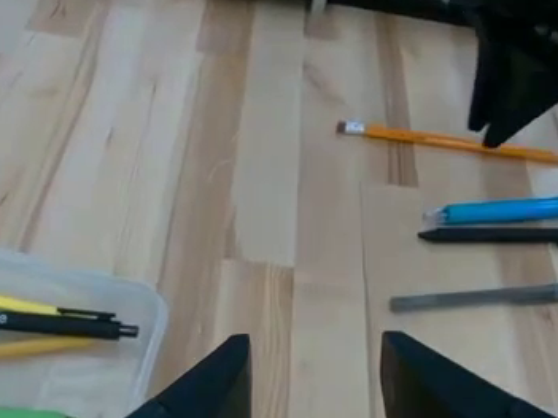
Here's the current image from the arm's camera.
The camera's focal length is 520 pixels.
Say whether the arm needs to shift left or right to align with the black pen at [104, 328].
left
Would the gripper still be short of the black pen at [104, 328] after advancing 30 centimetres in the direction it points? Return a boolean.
false
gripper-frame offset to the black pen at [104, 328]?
9.8 centimetres to the left / 6.2 centimetres down / 13.9 centimetres forward
